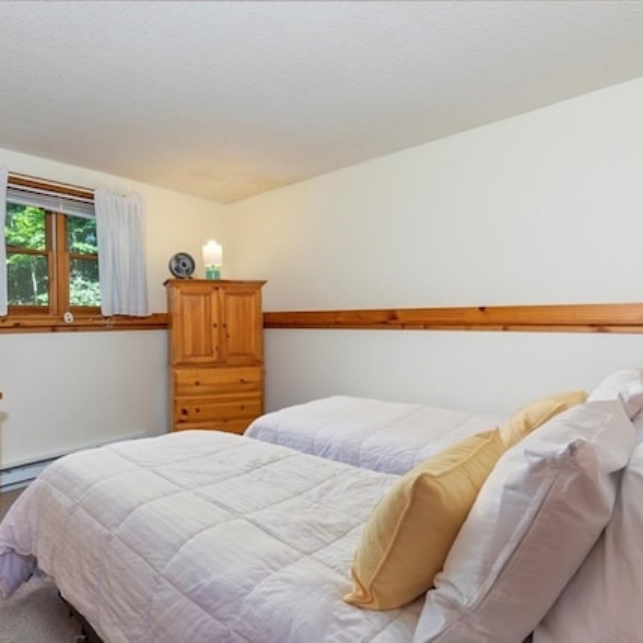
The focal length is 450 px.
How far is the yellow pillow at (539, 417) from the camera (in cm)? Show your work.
Edges: (502, 443), (585, 392)
True size: about 30.9 cm
Size in pixels = sqrt((585 - 502)^2 + (443 - 392)^2) = 97 px
Depth = focal length * true size / size in pixels = 450 * 30.9 / 97 = 143.4 cm
